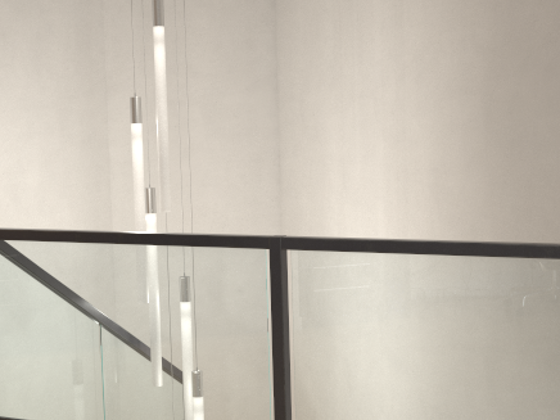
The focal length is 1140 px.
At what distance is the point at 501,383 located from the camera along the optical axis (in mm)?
4184

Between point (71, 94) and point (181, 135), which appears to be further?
point (181, 135)

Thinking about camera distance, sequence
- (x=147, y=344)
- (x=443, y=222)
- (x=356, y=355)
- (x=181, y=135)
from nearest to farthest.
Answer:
(x=356, y=355)
(x=147, y=344)
(x=443, y=222)
(x=181, y=135)

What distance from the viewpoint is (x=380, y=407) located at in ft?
14.5

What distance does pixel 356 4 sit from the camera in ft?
21.9

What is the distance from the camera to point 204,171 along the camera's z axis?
26.3 feet

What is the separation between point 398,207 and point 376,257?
1.95 meters

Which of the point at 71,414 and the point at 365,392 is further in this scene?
the point at 71,414

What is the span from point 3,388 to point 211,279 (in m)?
1.26

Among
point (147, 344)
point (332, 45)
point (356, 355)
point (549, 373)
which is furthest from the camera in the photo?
point (332, 45)

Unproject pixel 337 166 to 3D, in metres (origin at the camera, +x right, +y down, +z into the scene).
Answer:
(0.36, -0.27, 7.11)

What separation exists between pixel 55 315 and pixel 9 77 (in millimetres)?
2265

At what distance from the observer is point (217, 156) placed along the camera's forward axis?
8026mm

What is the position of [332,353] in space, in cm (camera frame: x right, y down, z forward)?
(20, 57, 448)

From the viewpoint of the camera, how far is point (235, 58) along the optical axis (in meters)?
8.02

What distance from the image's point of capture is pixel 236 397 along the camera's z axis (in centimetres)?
469

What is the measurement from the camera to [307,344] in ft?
14.8

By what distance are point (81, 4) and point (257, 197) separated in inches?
72.0

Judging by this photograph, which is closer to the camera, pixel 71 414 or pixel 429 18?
pixel 71 414

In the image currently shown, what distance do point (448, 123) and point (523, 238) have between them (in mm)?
854

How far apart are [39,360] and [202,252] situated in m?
1.02

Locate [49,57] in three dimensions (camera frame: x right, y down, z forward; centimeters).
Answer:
(-146, -97, 718)

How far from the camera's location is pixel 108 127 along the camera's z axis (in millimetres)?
7767
